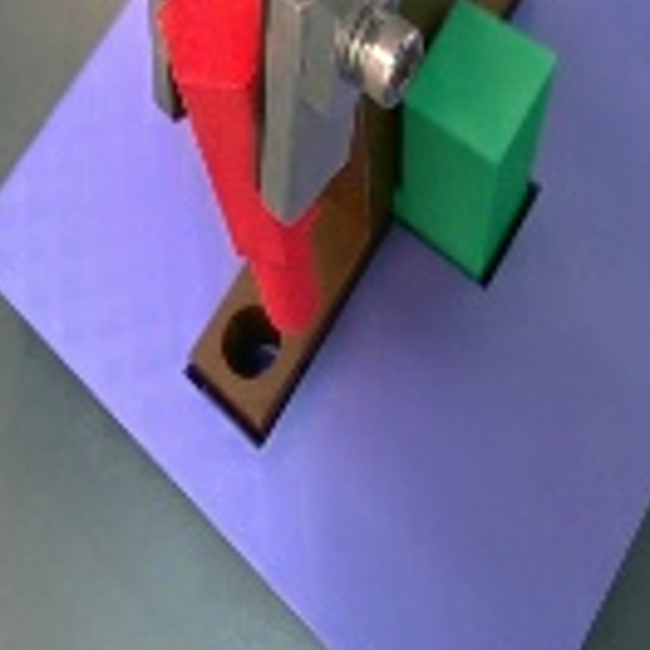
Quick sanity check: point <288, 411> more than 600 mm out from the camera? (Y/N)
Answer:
N
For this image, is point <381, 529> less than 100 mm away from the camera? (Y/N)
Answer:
N
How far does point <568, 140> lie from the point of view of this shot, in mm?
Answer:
Relative to the camera, point <568, 140> sits at a depth of 270 mm.
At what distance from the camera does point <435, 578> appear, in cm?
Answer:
The distance from the camera to point <435, 578> is 23.4 cm.
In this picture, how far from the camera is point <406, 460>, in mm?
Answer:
The range from the camera to point <406, 460> is 245 mm.
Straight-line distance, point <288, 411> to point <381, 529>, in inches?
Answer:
Measured in 3D, the distance from point <288, 411> to point <381, 529> is 1.6 in.
